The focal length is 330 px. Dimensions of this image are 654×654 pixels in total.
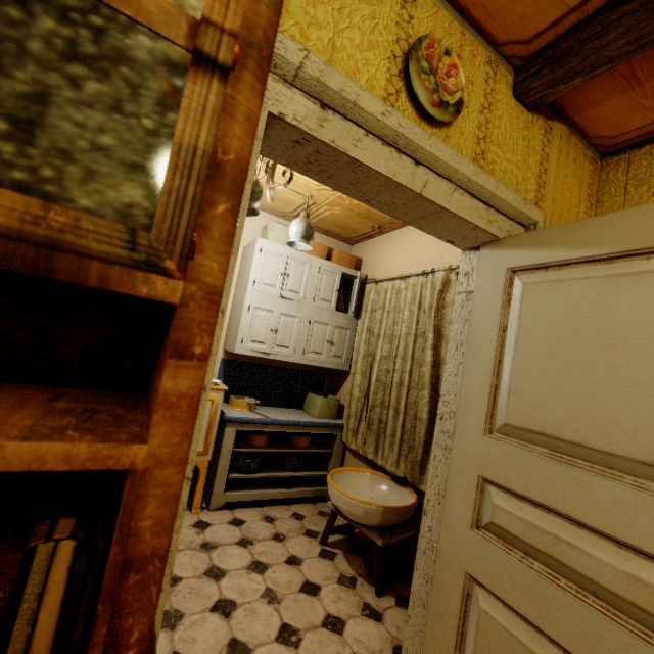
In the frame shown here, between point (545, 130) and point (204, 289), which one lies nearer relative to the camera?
point (204, 289)

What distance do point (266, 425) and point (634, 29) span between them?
3166 millimetres

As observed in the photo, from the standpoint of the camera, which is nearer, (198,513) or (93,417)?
(93,417)

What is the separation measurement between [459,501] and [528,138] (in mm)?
1683

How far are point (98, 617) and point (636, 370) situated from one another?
4.31 ft

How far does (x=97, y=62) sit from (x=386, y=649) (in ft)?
8.27

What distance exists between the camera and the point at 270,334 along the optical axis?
3154mm

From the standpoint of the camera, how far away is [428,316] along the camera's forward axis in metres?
2.67

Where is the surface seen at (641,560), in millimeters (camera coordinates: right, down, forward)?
(847, 629, 881)

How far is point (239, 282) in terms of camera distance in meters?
3.39

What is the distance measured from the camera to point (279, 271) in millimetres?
3232

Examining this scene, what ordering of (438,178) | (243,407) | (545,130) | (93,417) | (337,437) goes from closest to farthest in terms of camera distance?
(93,417) < (438,178) < (545,130) < (243,407) < (337,437)

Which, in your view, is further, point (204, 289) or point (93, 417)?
point (93, 417)

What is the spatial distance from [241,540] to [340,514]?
2.54ft

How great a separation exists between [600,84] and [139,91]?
2.02m

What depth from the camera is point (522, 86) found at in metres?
1.45

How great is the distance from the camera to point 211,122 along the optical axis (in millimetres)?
413

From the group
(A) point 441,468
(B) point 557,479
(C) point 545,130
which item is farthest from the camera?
(C) point 545,130

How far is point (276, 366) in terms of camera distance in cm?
372

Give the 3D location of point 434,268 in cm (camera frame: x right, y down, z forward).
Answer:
(90, -49, 272)

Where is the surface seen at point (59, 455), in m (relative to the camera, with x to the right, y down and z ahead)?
(-0.29, 0.14, 0.35)

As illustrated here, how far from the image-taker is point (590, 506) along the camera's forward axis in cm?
98

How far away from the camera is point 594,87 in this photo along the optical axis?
1513 millimetres
